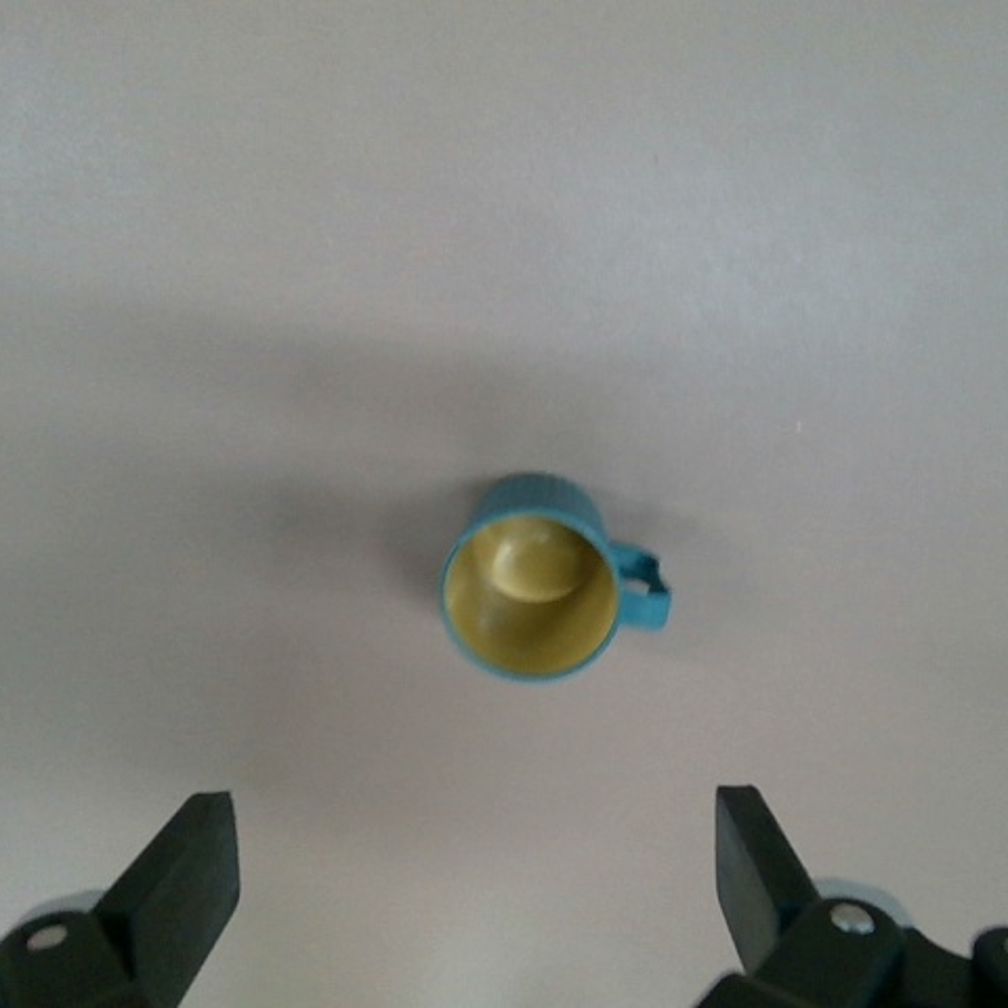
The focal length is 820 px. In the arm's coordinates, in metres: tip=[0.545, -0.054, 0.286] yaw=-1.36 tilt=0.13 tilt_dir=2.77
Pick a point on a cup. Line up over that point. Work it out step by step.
Cup: pixel (540, 589)
Going straight down, the gripper lands at: (542, 500)
Error right in the image ≈ 0.000 m
Error up in the image ≈ -0.047 m
Image right, in the arm's axes = (cos(yaw), sin(yaw)) = (cos(-1.36), sin(-1.36)) = (0.209, -0.978)
Image up, in the arm's axes = (-sin(yaw), cos(yaw)) = (0.978, 0.209)
Move = error right · image right + error up · image up = 0.000 · (0.209, -0.978) + (-0.047) · (0.978, 0.209) = (-0.046, -0.010) m
Goal = tip + move = (0.545, -0.054) + (-0.046, -0.010) = (0.499, -0.064) m
Length of the move = √((-0.046)² + (-0.010)²) = 0.047 m
Lined up before the move (within 0.02 m)? 0.047 ≥ 0.02, so no
